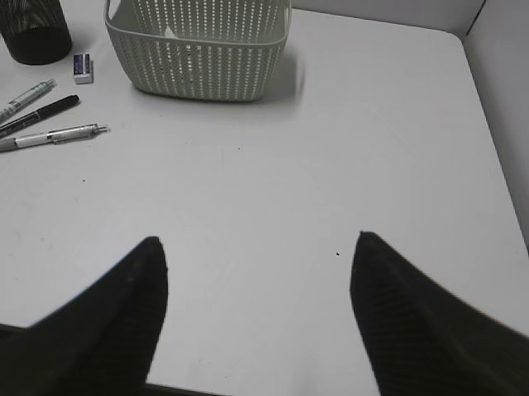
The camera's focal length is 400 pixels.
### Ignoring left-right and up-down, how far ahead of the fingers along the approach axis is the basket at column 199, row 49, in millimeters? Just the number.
356

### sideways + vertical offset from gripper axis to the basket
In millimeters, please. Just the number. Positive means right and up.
[-60, +25]

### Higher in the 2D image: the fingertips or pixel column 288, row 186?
pixel column 288, row 186

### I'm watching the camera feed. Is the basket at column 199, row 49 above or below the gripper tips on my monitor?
above

